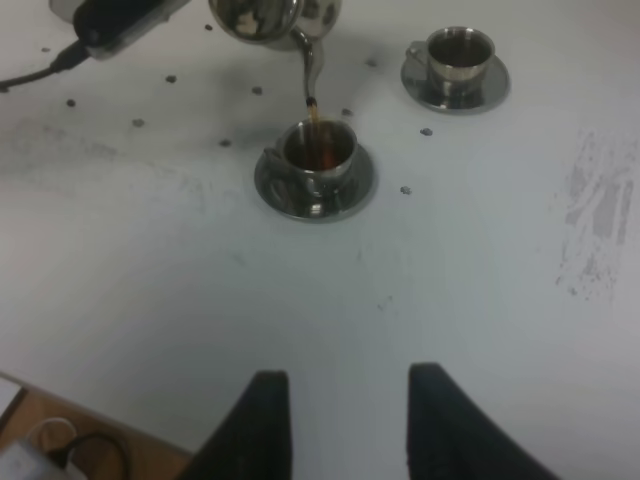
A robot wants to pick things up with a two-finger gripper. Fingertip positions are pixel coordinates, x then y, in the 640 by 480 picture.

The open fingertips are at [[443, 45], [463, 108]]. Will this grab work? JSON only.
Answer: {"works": true}

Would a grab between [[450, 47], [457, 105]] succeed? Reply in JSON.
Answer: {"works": true}

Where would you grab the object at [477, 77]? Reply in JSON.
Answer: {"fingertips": [[402, 84], [505, 87]]}

